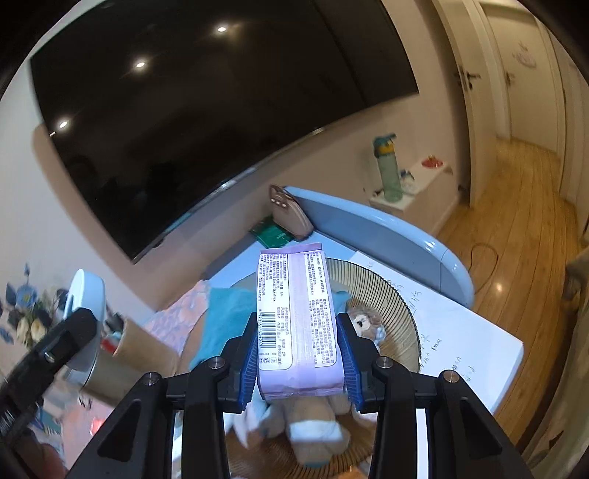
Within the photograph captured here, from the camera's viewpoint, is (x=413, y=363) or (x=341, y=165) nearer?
(x=413, y=363)

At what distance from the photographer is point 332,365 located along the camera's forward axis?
0.098 metres

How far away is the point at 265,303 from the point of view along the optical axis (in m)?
0.118

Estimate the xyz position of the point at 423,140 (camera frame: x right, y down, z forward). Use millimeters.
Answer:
(589, -563, 836)

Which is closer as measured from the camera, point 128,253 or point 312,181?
point 128,253

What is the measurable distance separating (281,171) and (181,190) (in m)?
0.279

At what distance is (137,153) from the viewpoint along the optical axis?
271 mm

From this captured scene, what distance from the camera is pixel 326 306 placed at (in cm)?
11.7

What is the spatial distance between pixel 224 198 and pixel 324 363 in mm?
476

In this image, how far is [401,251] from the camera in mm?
295

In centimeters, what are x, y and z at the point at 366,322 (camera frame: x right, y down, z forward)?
(7.0, 6.2, 21.4)

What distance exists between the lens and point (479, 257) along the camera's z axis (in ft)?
3.394

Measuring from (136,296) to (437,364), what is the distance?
601mm

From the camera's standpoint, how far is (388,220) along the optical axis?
0.296 m

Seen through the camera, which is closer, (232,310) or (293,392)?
(293,392)

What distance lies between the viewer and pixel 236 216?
528mm

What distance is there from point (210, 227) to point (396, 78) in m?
0.699
